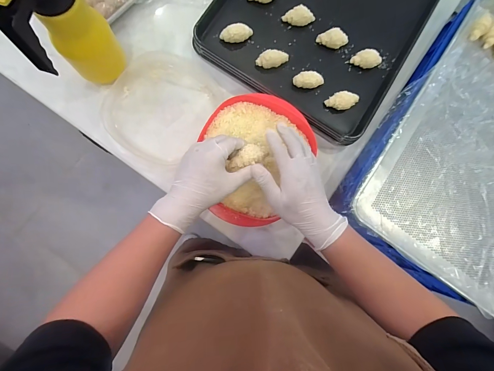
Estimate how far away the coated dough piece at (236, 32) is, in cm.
56.4
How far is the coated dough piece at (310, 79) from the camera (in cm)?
56.5
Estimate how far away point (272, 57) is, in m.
0.550
